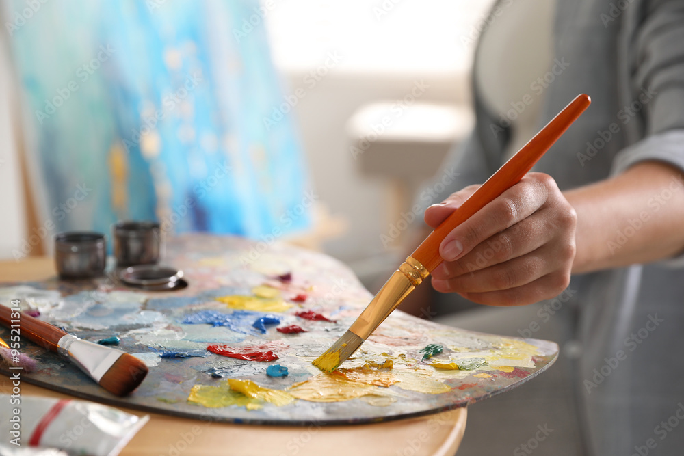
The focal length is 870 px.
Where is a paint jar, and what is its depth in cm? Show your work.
Location: (80, 254)
Edges: (55, 255), (106, 253)
Size in the image = √((106 − 55)² + (255 − 253)²) = 51 px
Real size ≈ 3.6 cm
Depth = focal length × real size / size in the image = 870 × 3.6 / 51 = 61.4 cm
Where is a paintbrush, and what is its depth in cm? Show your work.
Location: (436, 237)
Edges: (319, 368), (584, 96)
Size in the image = √((584 − 319)² + (368 − 96)²) = 380 px
Real size ≈ 21.4 cm
Depth = focal length × real size / size in the image = 870 × 21.4 / 380 = 49.0 cm
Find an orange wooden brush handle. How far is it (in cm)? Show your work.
Location: (501, 180)
Edges: (418, 260), (587, 96)
Size in the image = √((587 − 418)² + (260 − 96)²) = 235 px
Real size ≈ 13.2 cm
Depth = focal length × real size / size in the image = 870 × 13.2 / 235 = 48.9 cm
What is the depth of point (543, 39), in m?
0.835
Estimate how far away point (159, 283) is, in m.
0.591
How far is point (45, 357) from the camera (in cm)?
48.5
